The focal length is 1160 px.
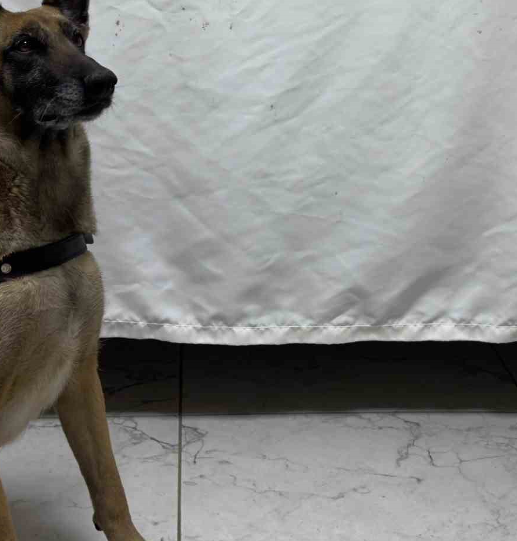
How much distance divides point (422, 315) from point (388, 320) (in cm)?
6

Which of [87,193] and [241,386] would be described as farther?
[241,386]

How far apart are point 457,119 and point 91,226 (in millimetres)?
805

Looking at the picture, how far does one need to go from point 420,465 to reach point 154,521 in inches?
20.1

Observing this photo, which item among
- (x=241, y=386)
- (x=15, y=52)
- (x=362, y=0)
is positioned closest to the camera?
(x=15, y=52)

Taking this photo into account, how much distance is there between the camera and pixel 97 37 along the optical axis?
209 centimetres

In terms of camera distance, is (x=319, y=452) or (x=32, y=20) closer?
(x=32, y=20)

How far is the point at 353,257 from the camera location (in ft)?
7.26

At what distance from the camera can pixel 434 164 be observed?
2.16 m

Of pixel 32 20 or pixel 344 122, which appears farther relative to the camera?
pixel 344 122

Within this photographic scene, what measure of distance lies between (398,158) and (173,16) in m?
0.49

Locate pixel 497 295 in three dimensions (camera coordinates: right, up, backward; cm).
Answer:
(46, -5, -224)

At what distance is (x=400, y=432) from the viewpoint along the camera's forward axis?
2.28 metres

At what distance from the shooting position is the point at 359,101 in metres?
2.12

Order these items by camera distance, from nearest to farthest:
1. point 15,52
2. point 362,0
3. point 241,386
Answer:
point 15,52 < point 362,0 < point 241,386

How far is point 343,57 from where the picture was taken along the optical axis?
211 centimetres

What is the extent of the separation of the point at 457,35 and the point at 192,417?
906 mm

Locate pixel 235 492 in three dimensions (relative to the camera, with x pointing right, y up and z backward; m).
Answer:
(-0.04, -0.38, -2.05)

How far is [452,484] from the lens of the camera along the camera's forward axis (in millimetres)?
2078

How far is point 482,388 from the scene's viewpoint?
249 cm

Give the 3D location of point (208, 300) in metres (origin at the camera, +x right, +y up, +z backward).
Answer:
(-0.10, -0.06, -2.23)

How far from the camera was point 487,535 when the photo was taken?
75.3 inches

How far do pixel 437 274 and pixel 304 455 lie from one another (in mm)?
427
